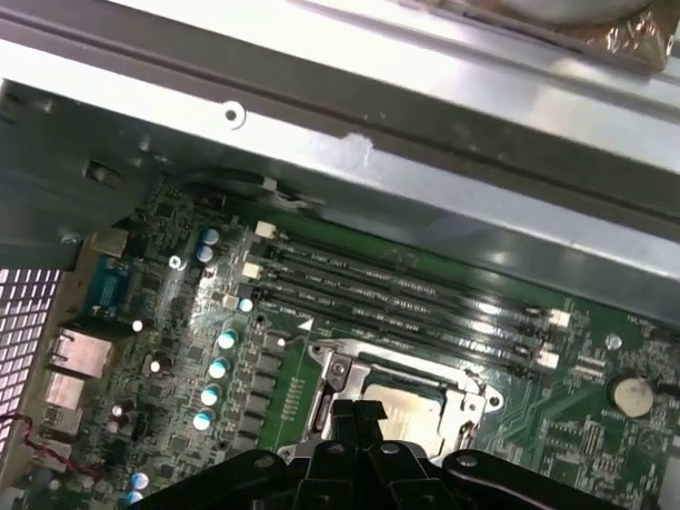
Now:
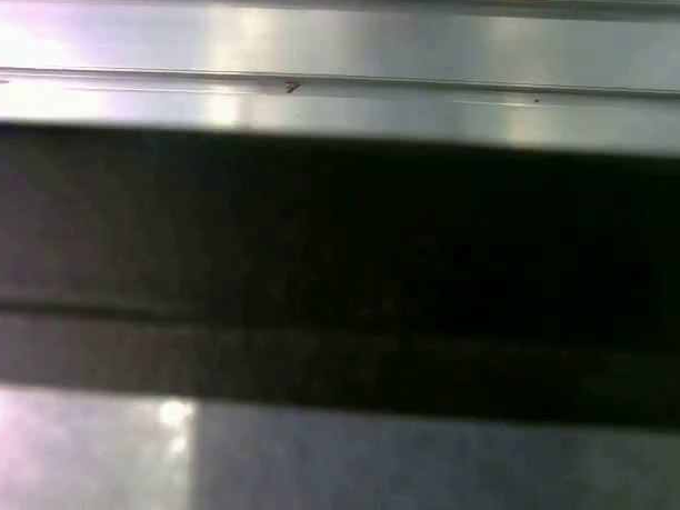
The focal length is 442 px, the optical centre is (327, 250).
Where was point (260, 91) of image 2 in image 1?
hidden
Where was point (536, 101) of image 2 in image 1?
hidden
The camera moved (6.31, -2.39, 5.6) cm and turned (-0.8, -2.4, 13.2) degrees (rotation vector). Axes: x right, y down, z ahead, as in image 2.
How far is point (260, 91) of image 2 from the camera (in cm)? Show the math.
Match in image 1: hidden, so can't triangulate
Estimated depth ≈ 19.7 cm
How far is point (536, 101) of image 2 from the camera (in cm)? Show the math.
Match in image 1: hidden, so can't triangulate
Estimated depth ≈ 19.1 cm
